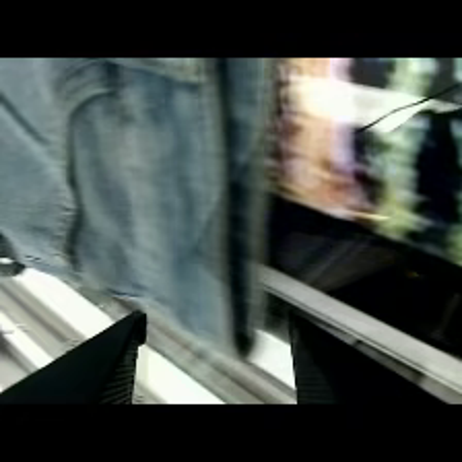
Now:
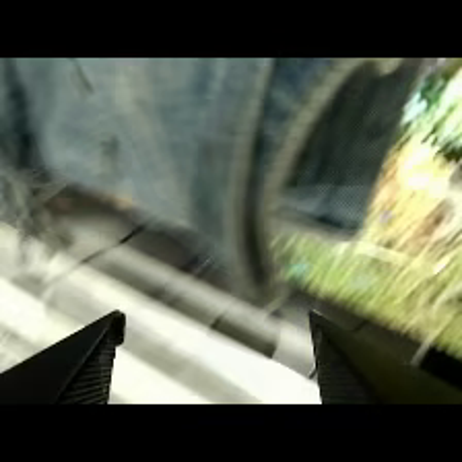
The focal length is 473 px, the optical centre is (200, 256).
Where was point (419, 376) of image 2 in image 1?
on the gripper
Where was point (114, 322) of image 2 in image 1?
on the gripper
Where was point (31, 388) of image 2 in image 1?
on the gripper
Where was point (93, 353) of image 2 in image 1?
on the gripper
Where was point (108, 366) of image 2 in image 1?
on the gripper
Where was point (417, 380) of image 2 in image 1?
on the gripper
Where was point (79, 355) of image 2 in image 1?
on the gripper
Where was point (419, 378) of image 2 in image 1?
on the gripper
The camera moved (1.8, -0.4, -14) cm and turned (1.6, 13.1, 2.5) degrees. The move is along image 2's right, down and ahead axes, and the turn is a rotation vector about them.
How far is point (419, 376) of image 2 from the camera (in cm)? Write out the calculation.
Same point in image 1: it moves with the camera, so can't triangulate
Estimated depth ~ 12.3 cm
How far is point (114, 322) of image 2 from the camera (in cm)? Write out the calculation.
Same point in image 1: it moves with the camera, so can't triangulate
Estimated depth ~ 15.7 cm
